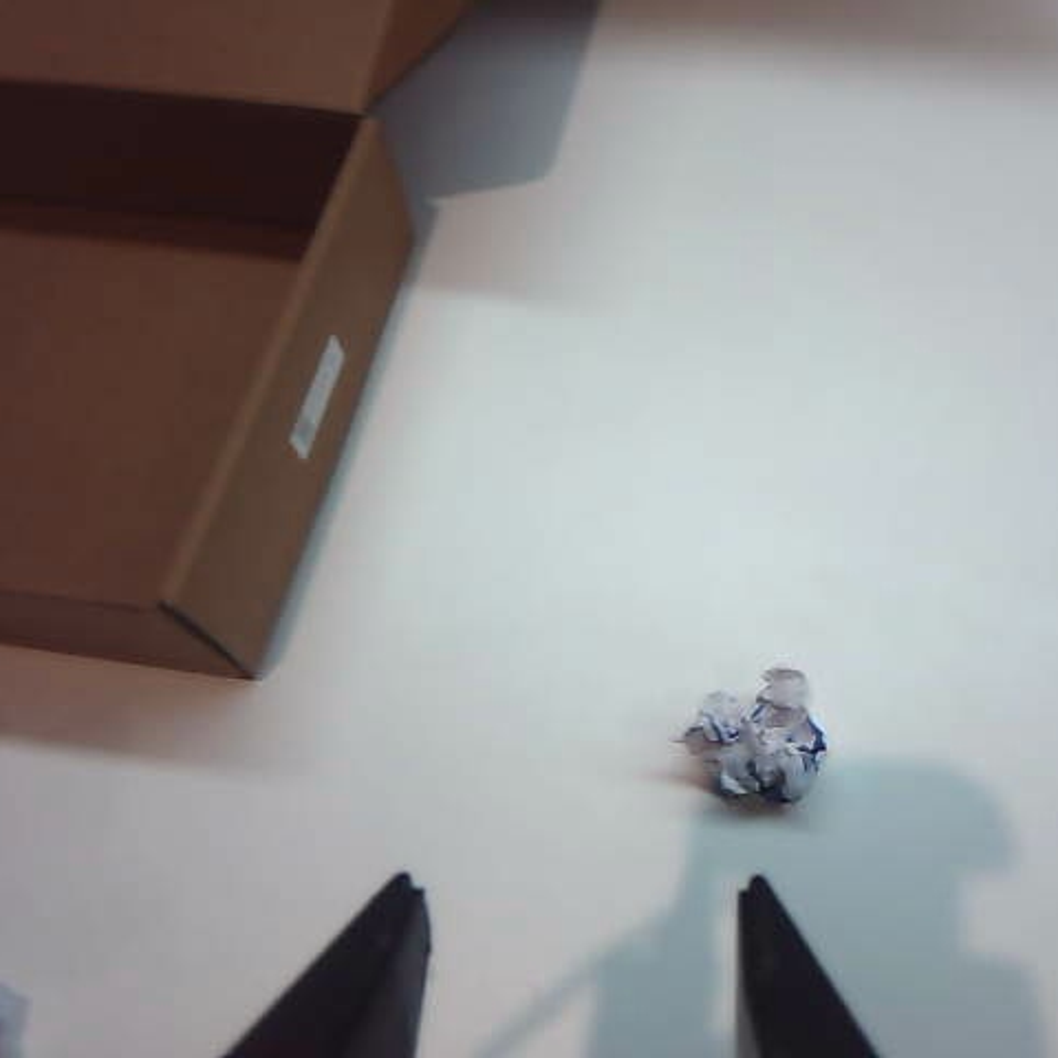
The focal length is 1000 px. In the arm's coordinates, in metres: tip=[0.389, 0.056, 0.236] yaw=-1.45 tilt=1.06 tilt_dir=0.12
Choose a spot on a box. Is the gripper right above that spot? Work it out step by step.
Box: at (162, 331)
Where the gripper would land: (653, 1030)
Error right in the image ≈ -0.194 m
Error up in the image ≈ 0.232 m
Image right, in the arm's axes = (cos(yaw), sin(yaw)) = (cos(-1.45), sin(-1.45)) = (0.121, -0.993)
Image up, in the arm's axes = (-sin(yaw), cos(yaw)) = (0.993, 0.121)
Move = error right × image right + error up × image up = -0.194 × (0.121, -0.993) + 0.232 × (0.993, 0.121) = (0.207, 0.221) m
Target = tip + move = (0.389, 0.056) + (0.207, 0.221) = (0.596, 0.277) m
Distance to move = √(0.207² + 0.221²) = 0.303 m
Lined up (within 0.02 m)? 0.303 ≥ 0.02, so no
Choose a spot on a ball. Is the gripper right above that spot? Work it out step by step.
Ball: at (759, 741)
Where the gripper would land: (653, 1030)
Error right in the image ≈ 0.029 m
Error up in the image ≈ 0.073 m
Image right, in the arm's axes = (cos(yaw), sin(yaw)) = (cos(-1.45), sin(-1.45)) = (0.121, -0.993)
Image up, in the arm's axes = (-sin(yaw), cos(yaw)) = (0.993, 0.121)
Move = error right × image right + error up × image up = 0.029 × (0.121, -0.993) + 0.073 × (0.993, 0.121) = (0.076, -0.020) m
Target = tip + move = (0.389, 0.056) + (0.076, -0.020) = (0.465, 0.036) m
Distance to move = √(0.076² + (-0.020)²) = 0.079 m
Lined up (within 0.02 m)? 0.079 ≥ 0.02, so no
